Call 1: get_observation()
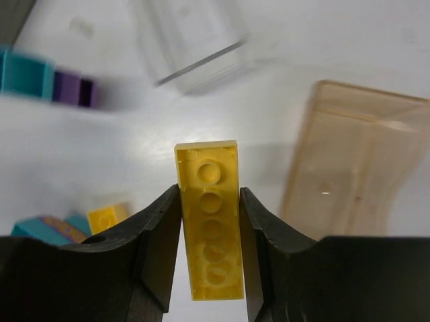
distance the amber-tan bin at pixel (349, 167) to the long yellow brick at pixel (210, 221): 163 millimetres
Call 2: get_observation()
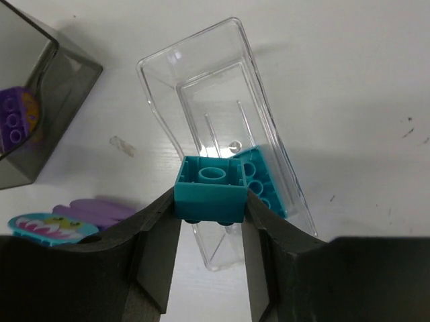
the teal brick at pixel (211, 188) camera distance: 124 millimetres
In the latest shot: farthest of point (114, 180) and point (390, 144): point (114, 180)
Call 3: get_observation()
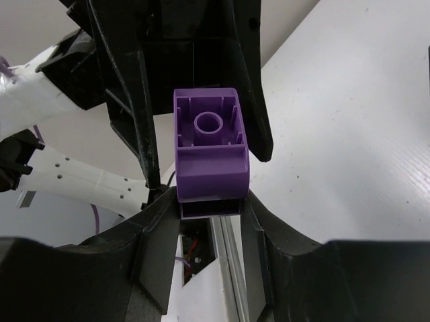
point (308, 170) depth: 406 millimetres
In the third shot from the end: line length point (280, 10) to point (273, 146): 126 millimetres
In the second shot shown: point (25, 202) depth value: 291 millimetres
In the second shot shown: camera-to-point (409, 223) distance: 216 millimetres
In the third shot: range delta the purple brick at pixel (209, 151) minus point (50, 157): -298 millimetres
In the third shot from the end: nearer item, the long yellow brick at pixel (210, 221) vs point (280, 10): the long yellow brick at pixel (210, 221)
